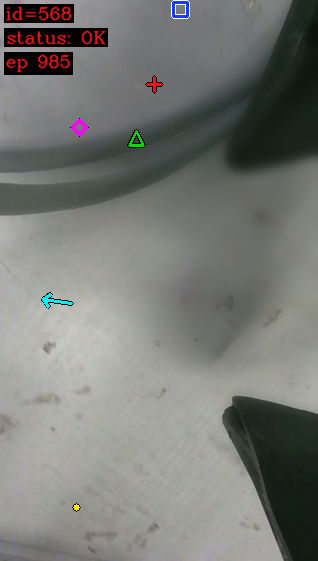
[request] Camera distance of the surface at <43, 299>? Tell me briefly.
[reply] About 14.2 cm from the camera.
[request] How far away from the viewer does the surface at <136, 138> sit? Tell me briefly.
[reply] Estimated at 13.6 cm.
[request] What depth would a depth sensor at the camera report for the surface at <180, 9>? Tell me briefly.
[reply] I'd say 12.9 cm.
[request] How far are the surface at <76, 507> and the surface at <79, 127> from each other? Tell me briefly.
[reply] Estimated: 14.8 cm.
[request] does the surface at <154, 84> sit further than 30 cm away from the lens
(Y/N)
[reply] N
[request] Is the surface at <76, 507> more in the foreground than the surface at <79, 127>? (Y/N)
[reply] N
